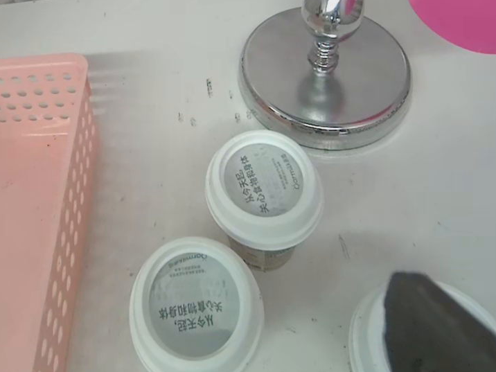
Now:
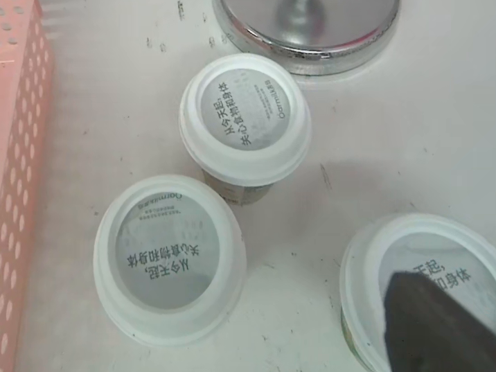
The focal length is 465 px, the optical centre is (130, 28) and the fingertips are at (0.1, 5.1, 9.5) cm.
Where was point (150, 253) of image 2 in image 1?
[179, 308]
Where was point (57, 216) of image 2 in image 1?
[100, 279]
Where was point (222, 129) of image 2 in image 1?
[243, 198]
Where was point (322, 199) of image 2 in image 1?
[340, 267]
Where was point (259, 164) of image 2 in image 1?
[275, 229]
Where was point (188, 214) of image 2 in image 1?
[213, 273]
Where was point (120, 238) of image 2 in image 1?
[153, 293]
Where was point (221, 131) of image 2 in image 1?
[242, 200]
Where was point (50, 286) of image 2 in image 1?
[92, 345]
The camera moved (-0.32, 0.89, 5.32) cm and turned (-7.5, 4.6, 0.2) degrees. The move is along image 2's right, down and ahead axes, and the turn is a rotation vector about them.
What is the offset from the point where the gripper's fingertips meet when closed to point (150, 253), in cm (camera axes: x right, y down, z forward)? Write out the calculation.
Match in image 1: (179, 308)
Lens distortion: small, but non-square pixels can throw off triangulation
Depth: about 22.6 cm
Right of the camera: about 0.9 cm
Down from the camera: about 10.2 cm
From the fingertips = (right, down, depth) - fingertips = (0.9, 10.2, 22.6) - (0.1, 5.1, 9.5) = (0.8, 5.1, 13.1) cm
Would closing now pinch that exact spot? no
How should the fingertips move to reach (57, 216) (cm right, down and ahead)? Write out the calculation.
Match in image 1: (100, 279)
Lens distortion: small, but non-square pixels can throw off triangulation
Depth: about 30.2 cm
Right of the camera: about -4.8 cm
Down from the camera: about 11.4 cm
From the fingertips = (right, down, depth) - fingertips = (-4.8, 11.4, 30.2) - (0.1, 5.1, 9.5) = (-4.9, 6.3, 20.7) cm
Would closing now pinch that exact spot? no
